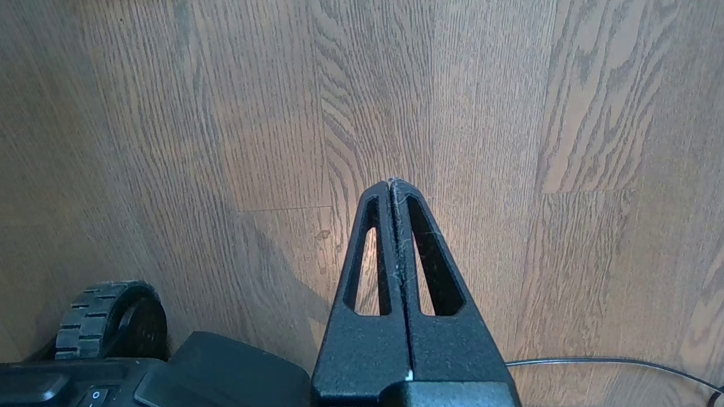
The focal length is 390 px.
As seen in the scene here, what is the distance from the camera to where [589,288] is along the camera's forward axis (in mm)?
516

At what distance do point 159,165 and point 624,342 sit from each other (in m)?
0.68

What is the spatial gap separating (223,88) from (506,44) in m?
0.31

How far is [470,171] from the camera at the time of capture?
45.7 cm

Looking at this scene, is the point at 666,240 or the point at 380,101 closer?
the point at 380,101

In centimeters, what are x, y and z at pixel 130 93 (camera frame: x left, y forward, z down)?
(26.0, 43.0, -12.3)

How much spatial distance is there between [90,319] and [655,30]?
2.234 feet

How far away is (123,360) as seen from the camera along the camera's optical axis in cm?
36.5

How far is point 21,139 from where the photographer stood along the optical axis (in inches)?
17.75

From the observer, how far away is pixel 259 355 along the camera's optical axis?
1.733 feet

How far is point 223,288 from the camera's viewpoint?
529 mm

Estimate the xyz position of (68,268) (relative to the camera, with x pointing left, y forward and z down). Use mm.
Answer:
(402, 520, 89)

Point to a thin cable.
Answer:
[603, 360]

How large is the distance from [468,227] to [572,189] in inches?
5.11

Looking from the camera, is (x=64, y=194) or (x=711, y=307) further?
(x=711, y=307)

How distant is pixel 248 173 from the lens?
0.46m

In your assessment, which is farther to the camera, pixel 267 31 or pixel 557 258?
pixel 557 258

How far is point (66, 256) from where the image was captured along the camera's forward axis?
513 mm
